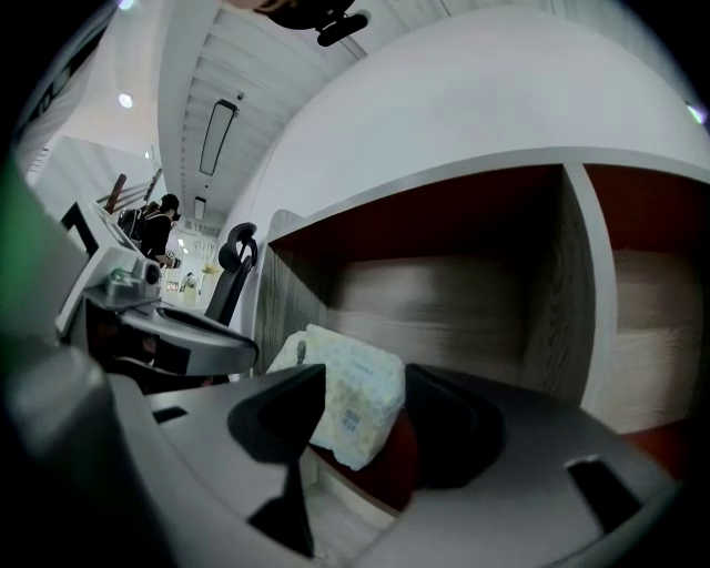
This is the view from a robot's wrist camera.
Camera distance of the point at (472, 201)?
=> 8.6 cm
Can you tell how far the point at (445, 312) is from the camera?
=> 18.3 cm
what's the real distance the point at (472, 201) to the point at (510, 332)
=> 14.1 cm
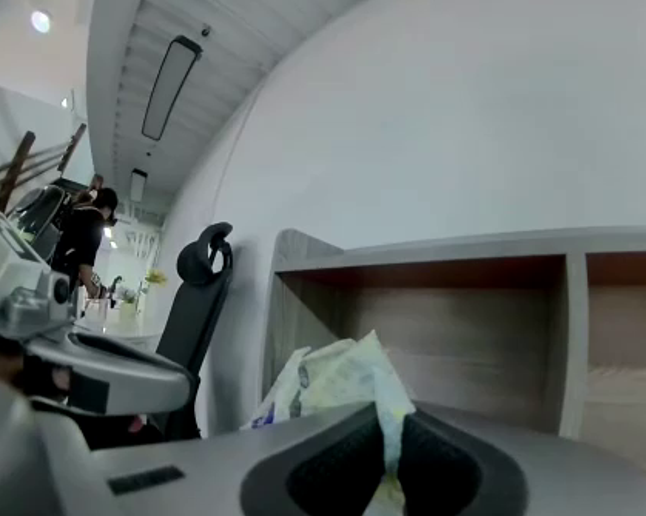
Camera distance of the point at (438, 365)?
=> 23.8 cm
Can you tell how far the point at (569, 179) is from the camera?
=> 17.2 cm
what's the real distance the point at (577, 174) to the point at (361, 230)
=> 32.6 cm
